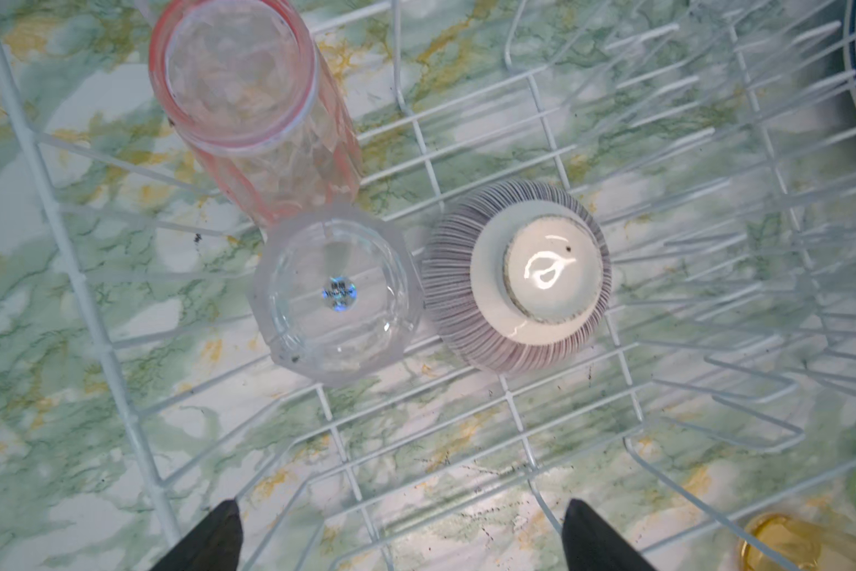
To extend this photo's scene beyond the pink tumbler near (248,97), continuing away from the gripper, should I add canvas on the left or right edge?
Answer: left
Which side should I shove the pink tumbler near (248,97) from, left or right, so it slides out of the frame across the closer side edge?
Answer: right
